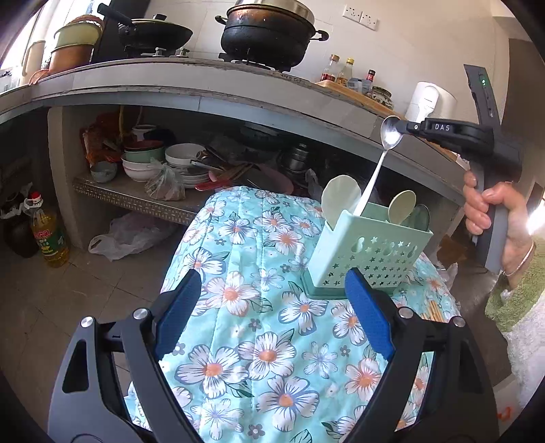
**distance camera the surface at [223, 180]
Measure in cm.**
57.2

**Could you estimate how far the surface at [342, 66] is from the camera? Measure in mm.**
720

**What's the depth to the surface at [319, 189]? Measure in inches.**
28.2

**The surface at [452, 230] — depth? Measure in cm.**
123.3

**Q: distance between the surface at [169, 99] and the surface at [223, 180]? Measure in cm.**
27.0

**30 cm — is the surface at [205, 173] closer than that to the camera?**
no

